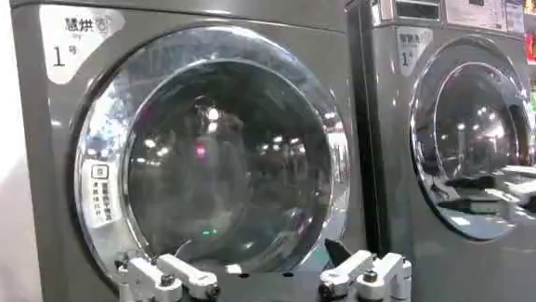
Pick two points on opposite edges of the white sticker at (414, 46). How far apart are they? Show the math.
Actual size ≈ 10.0 cm
Edge pixels: (414, 27), (414, 66)
Size in pixels = 66 - 27 = 39 px
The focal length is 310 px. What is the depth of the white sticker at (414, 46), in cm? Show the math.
Depth = focal length × actual size / size in pixels = 310 × 10.0 / 39 = 79.5 cm
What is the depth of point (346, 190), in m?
0.65
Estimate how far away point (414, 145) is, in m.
0.79
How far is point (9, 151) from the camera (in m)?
1.11
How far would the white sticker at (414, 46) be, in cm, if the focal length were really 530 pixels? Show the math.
Depth = focal length × actual size / size in pixels = 530 × 10.0 / 39 = 135.9 cm
